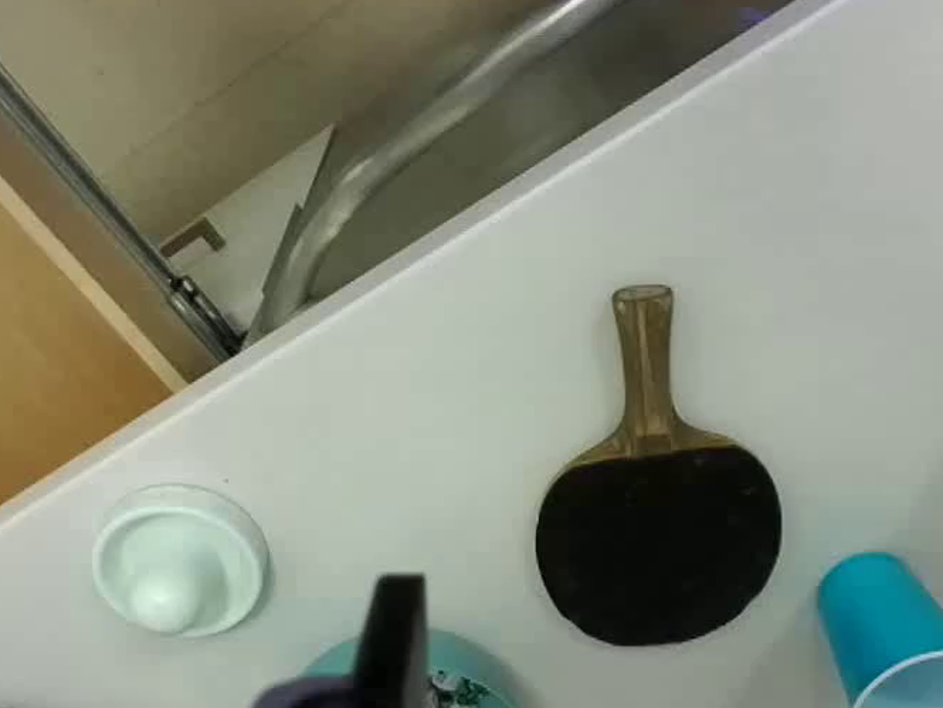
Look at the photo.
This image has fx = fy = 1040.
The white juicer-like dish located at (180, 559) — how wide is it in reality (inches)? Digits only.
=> 4.1
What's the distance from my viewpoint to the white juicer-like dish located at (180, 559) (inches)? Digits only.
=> 24.1
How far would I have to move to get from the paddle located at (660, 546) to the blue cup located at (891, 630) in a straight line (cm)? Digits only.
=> 14.6
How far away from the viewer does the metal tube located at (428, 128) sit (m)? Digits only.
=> 0.606
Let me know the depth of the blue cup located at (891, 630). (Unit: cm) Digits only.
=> 62.1
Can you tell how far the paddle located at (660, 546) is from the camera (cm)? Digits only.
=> 65.8
